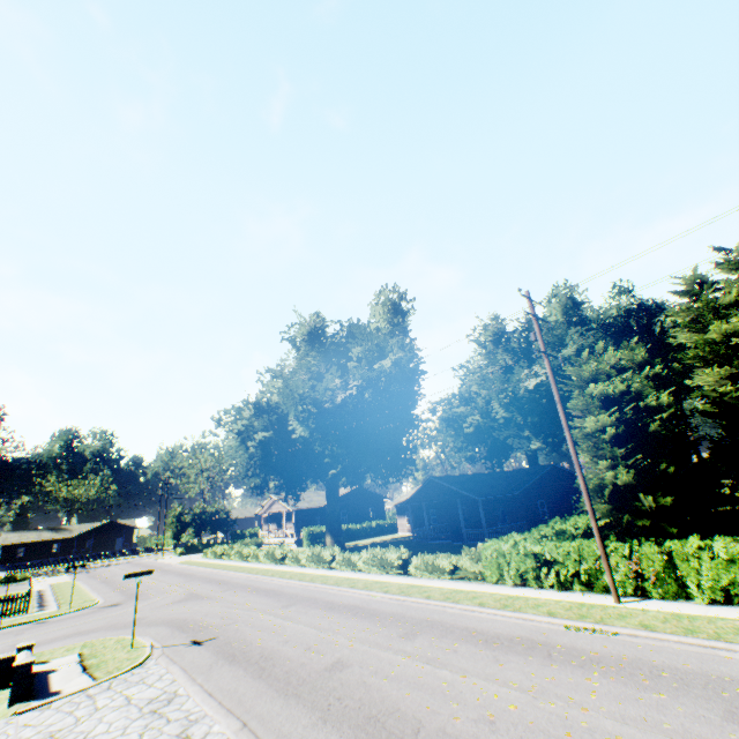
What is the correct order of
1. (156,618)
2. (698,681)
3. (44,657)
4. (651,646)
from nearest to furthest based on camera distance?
(698,681) < (651,646) < (44,657) < (156,618)

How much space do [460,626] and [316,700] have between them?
5.62 m

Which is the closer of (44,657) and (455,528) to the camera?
(44,657)

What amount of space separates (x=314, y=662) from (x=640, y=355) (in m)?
38.3

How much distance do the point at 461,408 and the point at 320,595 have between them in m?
33.2

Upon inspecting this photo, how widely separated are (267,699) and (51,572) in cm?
6314

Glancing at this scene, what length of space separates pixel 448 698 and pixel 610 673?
3621mm

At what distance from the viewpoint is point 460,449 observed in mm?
56312

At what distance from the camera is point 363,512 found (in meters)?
53.0

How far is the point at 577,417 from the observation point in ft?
135

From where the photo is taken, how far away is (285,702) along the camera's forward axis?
8.44 meters

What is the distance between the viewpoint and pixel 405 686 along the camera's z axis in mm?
8539

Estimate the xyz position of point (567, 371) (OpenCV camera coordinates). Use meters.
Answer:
(13.69, 0.12, 25.55)

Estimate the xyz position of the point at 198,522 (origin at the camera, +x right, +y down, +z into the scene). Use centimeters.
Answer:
(-2648, 2363, 5706)

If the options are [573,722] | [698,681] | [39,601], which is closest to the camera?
[573,722]

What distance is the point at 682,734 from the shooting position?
5.98 meters

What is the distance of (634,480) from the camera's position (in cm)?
2261

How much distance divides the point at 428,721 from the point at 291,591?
50.5 ft

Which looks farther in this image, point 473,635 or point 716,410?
point 716,410

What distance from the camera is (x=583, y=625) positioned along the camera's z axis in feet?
35.5

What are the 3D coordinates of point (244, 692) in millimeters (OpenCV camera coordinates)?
(-3112, 8018, 9180)

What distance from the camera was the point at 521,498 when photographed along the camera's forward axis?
32.7 metres

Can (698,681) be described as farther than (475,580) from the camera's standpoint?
No
